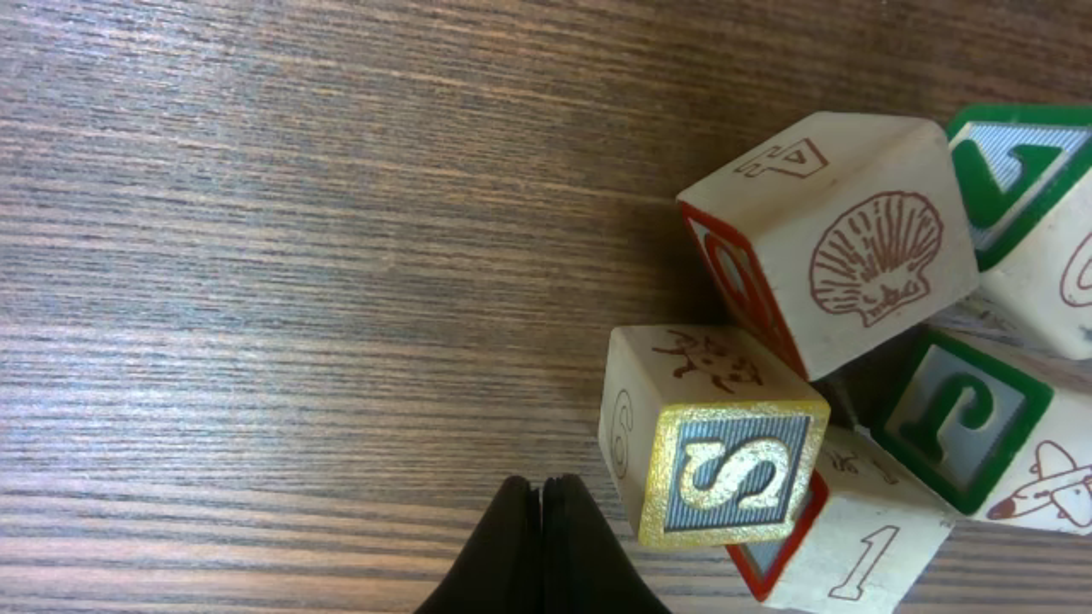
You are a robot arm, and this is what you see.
Suppose the frame gets spun around a half turn. Would the small wooden cube at (710, 417) then be to the left or right of the airplane cube at (983, 425)?
right
If a laser dot intended for the small wooden cube at (710, 417) fell on the airplane cube at (983, 425), would the dot be off to the left or right of where it should be?
right
